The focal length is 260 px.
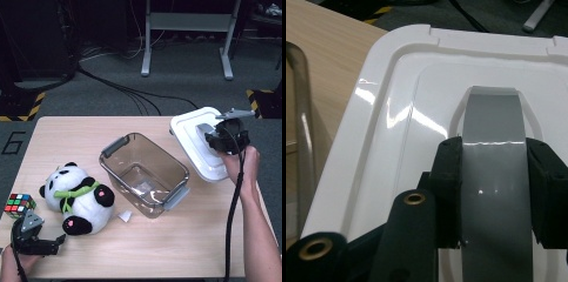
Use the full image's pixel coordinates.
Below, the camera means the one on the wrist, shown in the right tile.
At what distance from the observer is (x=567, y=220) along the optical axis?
7.3cm

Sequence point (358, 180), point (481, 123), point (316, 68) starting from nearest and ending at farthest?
1. point (481, 123)
2. point (358, 180)
3. point (316, 68)

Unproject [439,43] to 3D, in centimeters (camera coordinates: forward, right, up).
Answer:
(18.7, 0.9, 7.2)

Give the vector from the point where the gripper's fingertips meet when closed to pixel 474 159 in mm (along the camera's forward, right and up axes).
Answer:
(-17, -10, 0)

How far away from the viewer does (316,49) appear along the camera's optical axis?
1.487 ft

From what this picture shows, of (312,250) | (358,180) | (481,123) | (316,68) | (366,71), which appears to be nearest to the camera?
(312,250)

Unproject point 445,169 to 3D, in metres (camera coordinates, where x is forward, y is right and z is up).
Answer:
(0.081, 0.006, -0.009)

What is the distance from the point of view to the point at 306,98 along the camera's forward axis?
8.50 inches

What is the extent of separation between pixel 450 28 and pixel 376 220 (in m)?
1.597

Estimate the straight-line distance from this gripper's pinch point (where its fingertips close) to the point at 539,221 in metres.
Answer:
0.038

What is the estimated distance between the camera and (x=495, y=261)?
0.083 meters

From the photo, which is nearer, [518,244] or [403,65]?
[518,244]

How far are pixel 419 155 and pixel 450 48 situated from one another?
8.5 cm

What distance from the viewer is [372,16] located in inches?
63.52

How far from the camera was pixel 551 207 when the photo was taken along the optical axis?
0.073 metres

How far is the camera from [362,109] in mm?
158

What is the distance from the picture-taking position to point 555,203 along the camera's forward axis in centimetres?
7.2

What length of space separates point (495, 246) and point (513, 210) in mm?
13

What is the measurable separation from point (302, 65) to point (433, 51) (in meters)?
0.121

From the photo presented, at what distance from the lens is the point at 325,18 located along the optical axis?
50.6 cm

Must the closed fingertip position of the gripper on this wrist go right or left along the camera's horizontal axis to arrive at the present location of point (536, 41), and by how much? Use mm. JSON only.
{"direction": "right", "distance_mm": 57}

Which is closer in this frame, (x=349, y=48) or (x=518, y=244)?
(x=518, y=244)

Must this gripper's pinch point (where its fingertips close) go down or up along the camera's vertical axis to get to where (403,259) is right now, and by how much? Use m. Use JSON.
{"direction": "down", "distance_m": 0.018}

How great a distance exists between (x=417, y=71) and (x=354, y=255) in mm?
140

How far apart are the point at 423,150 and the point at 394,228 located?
0.302 feet

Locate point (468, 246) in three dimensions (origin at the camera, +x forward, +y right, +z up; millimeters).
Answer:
(85, 14, -36)
